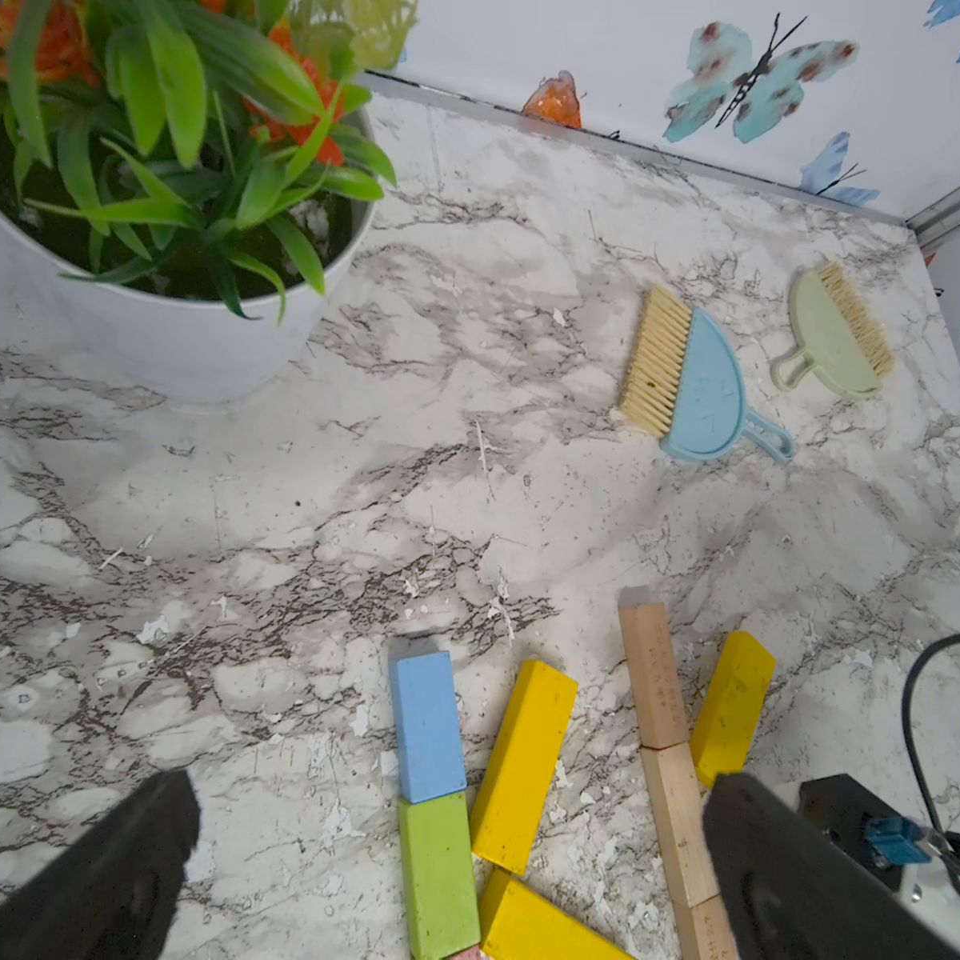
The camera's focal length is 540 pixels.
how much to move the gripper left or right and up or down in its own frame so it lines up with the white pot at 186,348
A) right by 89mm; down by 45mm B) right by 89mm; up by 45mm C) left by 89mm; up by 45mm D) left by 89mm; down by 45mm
C
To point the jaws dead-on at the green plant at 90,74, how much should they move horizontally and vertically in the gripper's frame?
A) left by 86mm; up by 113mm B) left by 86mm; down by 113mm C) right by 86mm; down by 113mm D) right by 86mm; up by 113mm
A
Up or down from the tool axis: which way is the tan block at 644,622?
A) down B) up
A
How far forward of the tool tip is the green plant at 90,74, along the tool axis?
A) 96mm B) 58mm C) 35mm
A
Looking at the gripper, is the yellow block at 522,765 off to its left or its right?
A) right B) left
A
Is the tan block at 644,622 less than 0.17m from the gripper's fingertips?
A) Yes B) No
B
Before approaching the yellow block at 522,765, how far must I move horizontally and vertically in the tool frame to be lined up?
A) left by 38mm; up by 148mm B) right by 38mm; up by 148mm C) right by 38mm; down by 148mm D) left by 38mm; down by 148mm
C
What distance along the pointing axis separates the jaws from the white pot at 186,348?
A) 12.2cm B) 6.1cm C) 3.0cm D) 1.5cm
A
